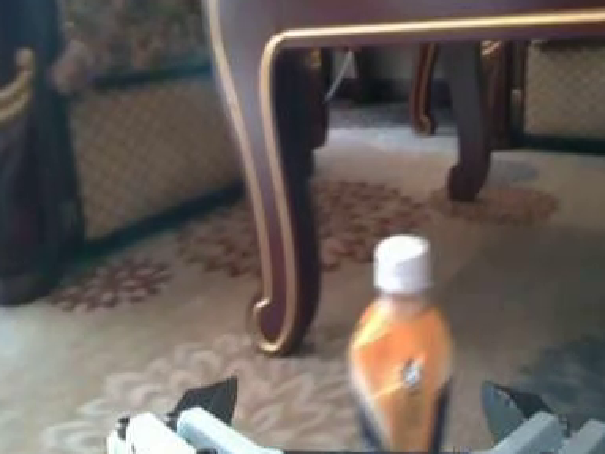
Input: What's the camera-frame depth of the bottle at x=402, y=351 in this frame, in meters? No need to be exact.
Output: Around 0.30 m.
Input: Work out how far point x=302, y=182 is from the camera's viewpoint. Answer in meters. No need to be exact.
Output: It's 0.64 m away.
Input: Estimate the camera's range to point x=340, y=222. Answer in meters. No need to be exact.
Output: Its depth is about 1.11 m.
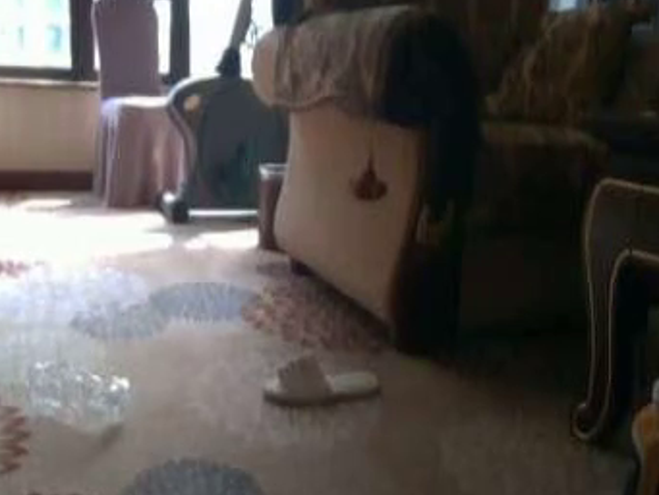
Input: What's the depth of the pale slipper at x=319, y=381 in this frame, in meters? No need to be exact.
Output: Around 1.41 m.
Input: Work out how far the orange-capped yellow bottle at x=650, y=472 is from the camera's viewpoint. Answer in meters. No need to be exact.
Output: It's 0.96 m away.
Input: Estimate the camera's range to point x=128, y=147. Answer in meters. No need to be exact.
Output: Its depth is about 3.25 m.
